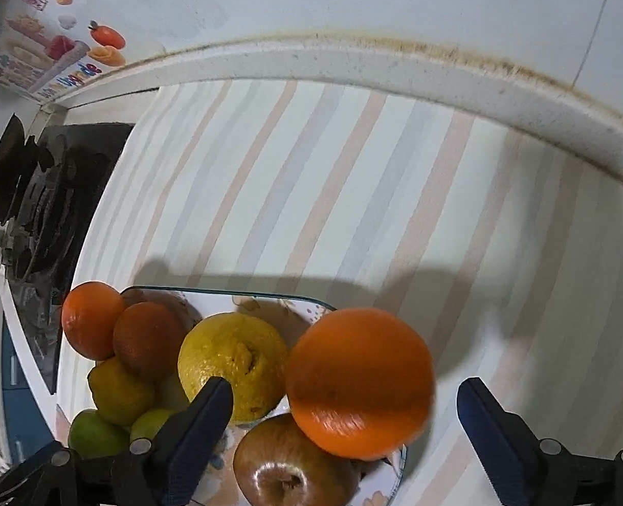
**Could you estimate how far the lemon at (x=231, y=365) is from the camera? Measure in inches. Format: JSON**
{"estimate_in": 5.4}

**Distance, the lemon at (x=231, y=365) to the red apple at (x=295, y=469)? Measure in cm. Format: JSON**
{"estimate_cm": 5.6}

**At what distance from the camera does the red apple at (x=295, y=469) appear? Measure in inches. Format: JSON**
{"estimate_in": 4.5}

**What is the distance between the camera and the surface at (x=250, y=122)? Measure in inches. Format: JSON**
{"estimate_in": 10.0}

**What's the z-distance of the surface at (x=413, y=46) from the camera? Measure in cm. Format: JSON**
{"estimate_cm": 16.3}

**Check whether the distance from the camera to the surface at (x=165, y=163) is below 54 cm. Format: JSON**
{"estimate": true}

